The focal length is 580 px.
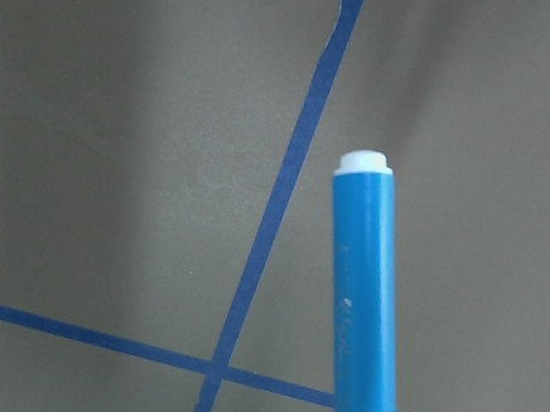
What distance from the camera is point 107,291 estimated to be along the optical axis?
0.329 metres

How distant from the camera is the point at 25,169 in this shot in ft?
0.990

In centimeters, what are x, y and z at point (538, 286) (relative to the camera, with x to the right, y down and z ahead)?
(14.8, 4.6, 31.9)

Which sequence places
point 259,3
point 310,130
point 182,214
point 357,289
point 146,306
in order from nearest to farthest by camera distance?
point 357,289 < point 259,3 < point 310,130 < point 182,214 < point 146,306

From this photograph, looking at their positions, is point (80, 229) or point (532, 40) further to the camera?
point (80, 229)

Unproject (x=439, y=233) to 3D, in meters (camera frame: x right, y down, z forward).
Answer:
(0.089, 0.015, 0.308)

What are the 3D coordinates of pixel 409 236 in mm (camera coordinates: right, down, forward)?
(72, 16, 309)

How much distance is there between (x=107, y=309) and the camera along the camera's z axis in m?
0.333

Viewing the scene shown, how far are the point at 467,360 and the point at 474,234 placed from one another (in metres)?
0.084

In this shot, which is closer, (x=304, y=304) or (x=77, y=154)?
(x=77, y=154)

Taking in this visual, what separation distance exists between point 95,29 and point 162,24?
31mm

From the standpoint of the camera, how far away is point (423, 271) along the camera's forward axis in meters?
0.318

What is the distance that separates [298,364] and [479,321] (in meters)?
0.109

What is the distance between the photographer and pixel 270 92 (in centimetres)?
28.2

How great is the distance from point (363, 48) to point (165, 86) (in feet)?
0.314

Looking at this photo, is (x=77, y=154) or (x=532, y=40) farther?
(x=77, y=154)

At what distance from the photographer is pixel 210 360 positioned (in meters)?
0.345

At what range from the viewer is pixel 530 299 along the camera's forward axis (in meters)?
0.323

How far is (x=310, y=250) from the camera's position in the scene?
315 mm

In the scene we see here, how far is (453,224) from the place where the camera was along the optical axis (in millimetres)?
306

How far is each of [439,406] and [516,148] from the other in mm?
169

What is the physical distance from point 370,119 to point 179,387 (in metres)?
0.196

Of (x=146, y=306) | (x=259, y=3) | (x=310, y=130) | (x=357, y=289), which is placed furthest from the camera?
(x=146, y=306)
